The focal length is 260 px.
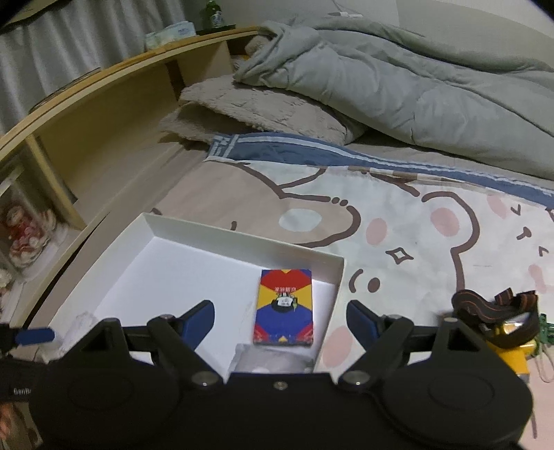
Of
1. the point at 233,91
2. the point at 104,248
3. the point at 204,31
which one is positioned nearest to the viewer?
the point at 104,248

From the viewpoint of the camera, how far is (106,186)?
57.7 centimetres

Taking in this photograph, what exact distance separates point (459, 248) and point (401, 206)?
110 mm

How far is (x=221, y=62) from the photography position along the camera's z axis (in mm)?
752

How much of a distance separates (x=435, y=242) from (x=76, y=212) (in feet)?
2.174

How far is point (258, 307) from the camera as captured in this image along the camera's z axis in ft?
0.895

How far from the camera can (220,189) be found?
459mm

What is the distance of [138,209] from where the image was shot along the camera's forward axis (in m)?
0.497

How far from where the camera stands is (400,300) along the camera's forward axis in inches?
10.60

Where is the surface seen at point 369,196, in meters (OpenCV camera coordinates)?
(0.136, -0.069, 0.384)

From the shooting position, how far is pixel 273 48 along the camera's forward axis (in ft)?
1.446

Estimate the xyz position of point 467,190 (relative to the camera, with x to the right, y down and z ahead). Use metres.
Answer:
(0.289, -0.079, 0.324)

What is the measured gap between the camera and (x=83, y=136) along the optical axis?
0.566 metres

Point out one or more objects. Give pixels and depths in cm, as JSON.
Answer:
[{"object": "grey duvet", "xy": [398, 83], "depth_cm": 46.1}, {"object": "bear-print sheet", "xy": [398, 221], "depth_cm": 34.5}, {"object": "beige fluffy blanket", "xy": [256, 107], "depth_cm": 50.3}]

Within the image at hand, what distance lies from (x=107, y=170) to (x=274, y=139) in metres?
0.573

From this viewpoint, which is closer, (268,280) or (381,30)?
(268,280)

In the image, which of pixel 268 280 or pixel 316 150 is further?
pixel 316 150

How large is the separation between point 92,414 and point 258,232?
358mm
